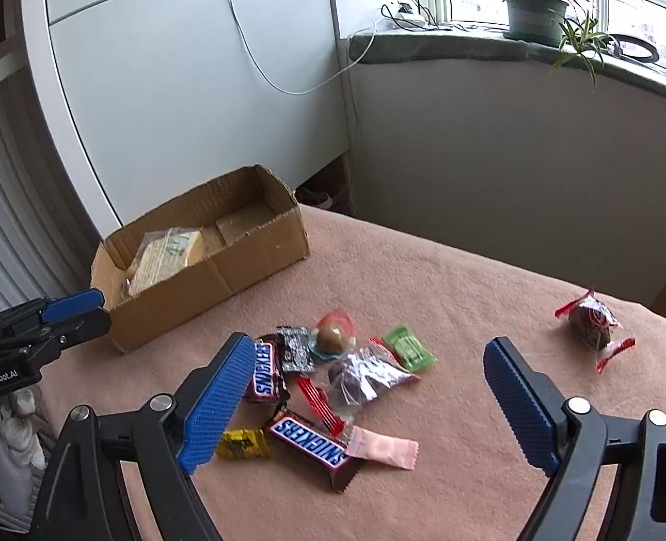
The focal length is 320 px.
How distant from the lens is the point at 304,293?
321 mm

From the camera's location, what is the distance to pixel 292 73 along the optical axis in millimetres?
594

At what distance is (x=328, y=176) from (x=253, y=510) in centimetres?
86.7

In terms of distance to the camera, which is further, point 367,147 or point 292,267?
point 367,147

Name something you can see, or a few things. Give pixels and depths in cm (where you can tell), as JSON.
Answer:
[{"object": "red-ended wrapper", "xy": [593, 327], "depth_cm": 19.8}, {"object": "pink cloth-covered bench", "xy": [469, 519]}]

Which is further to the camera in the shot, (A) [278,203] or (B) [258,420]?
(A) [278,203]

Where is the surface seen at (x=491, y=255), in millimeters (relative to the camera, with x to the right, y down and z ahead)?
(429, -37, 788)

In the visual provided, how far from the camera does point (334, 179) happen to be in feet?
3.04

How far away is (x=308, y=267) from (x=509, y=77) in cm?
54.8

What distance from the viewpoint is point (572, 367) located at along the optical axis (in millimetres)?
203

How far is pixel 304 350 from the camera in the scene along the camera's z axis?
26.5cm

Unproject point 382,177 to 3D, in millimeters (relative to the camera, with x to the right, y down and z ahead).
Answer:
(137, -260, 855)

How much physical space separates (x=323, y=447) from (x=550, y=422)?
6.66 inches

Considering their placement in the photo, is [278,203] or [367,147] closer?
[278,203]

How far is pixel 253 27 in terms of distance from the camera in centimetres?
46.5

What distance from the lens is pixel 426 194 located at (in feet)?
2.63

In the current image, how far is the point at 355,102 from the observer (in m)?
0.75

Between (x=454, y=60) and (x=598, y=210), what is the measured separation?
0.47 m
